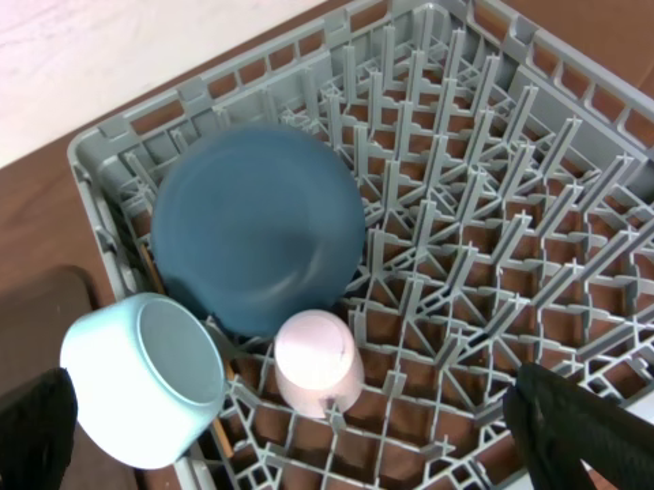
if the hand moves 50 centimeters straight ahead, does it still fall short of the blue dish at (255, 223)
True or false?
false
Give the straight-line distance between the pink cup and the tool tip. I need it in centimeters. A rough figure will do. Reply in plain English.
22 centimeters from the fingertips.
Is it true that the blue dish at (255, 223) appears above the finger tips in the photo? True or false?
True.
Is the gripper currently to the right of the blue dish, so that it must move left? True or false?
true
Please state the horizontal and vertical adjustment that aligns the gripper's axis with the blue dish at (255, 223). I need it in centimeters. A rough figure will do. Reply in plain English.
It's 3 centimeters left and 6 centimeters down.
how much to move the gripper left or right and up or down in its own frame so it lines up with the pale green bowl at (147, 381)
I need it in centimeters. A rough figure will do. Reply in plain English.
Shift 8 centimeters left and 11 centimeters down.
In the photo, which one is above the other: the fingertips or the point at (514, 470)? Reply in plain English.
In the photo, the fingertips are above the point at (514, 470).
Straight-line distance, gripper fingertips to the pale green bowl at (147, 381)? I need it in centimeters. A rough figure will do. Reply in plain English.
Around 19 centimeters, I'd say.
